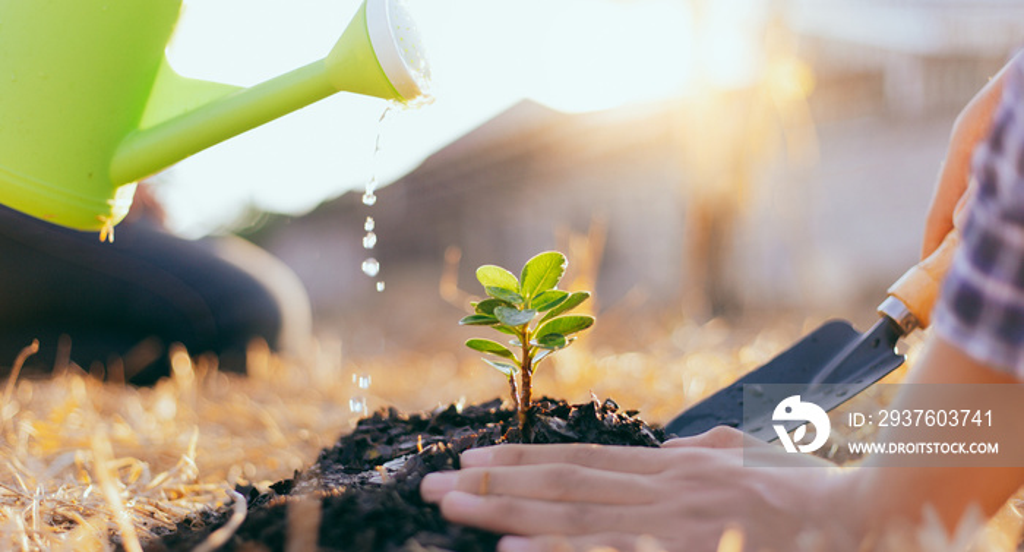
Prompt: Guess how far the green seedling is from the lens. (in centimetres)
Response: 46cm

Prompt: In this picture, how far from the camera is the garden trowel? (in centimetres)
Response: 64cm

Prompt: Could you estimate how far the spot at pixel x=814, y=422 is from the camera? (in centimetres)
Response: 58cm

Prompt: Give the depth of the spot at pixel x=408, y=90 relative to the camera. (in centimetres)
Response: 52cm

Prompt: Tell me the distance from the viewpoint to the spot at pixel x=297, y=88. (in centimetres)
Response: 53cm

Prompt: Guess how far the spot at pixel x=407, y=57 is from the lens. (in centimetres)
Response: 51cm

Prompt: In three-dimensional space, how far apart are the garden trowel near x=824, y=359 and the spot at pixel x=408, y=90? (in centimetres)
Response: 34cm

